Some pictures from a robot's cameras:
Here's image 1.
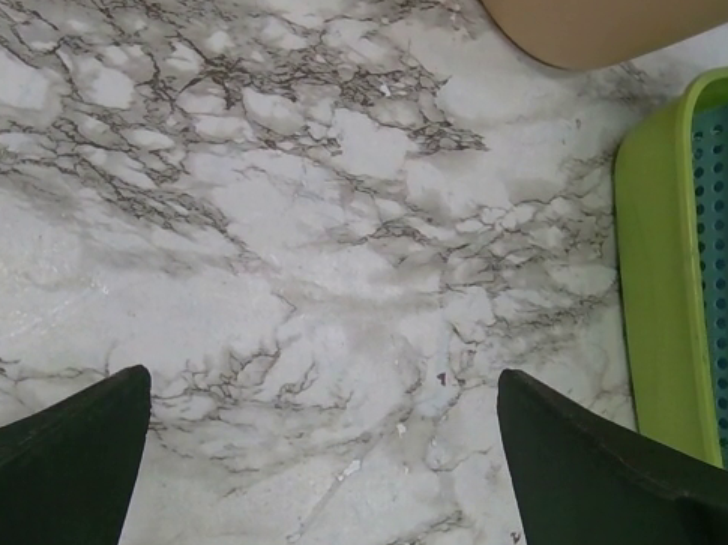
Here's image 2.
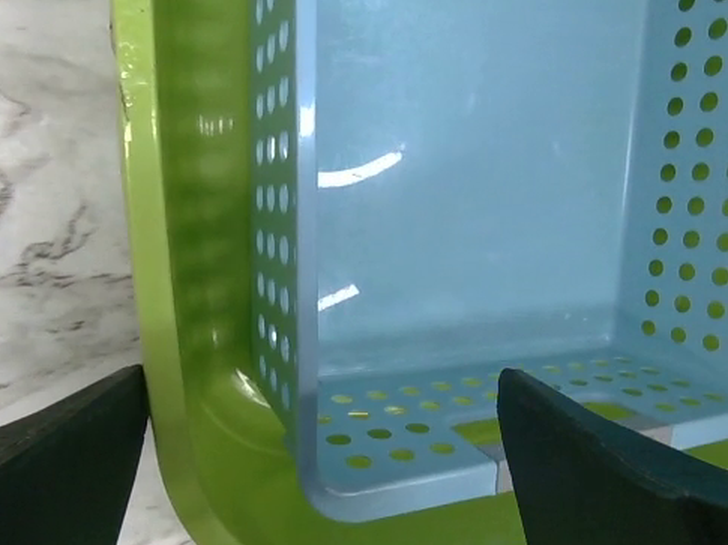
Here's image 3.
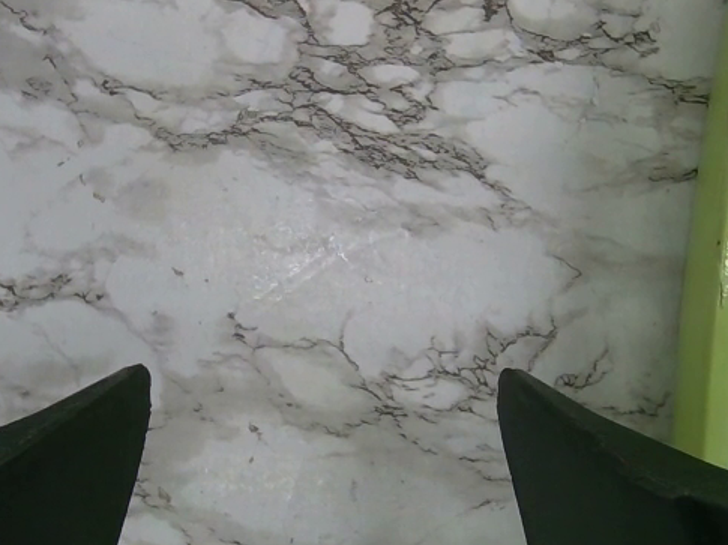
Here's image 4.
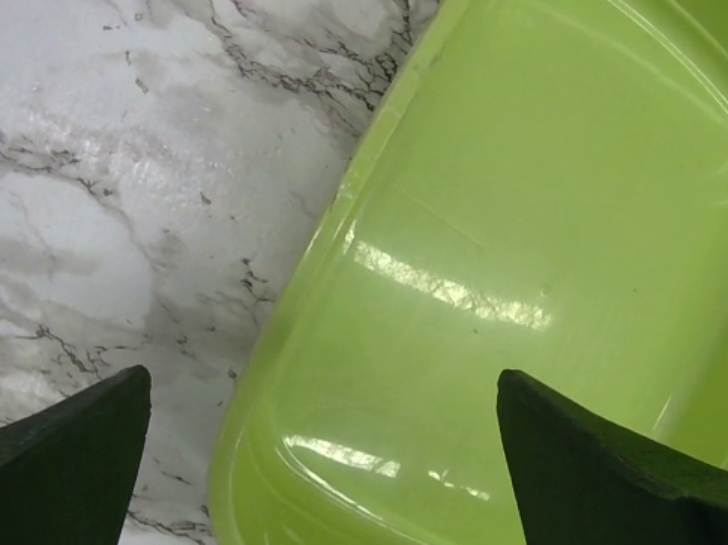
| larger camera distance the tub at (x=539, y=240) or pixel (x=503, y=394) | the tub at (x=539, y=240) |
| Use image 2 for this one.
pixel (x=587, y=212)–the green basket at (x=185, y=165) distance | 7.6 inches |
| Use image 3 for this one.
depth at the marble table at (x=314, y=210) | 10.8 inches |
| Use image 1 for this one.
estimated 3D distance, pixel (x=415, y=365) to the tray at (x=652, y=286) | 8.2 inches |
